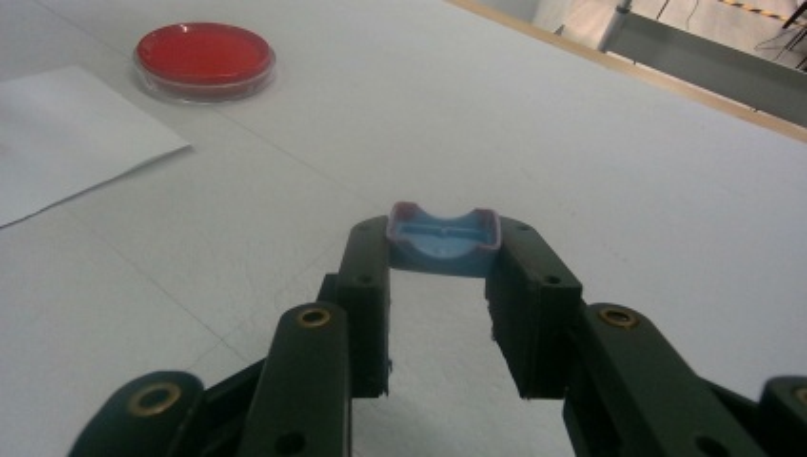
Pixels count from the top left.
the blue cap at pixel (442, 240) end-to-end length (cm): 2
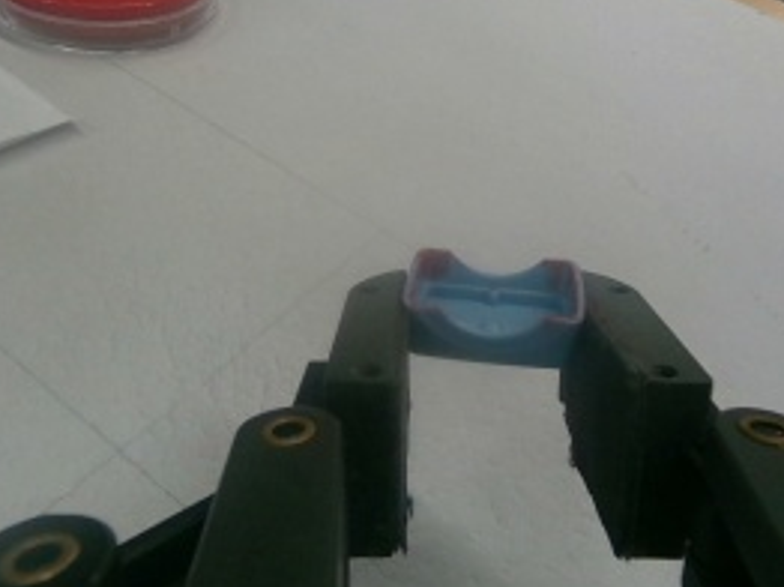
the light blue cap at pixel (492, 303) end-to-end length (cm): 2
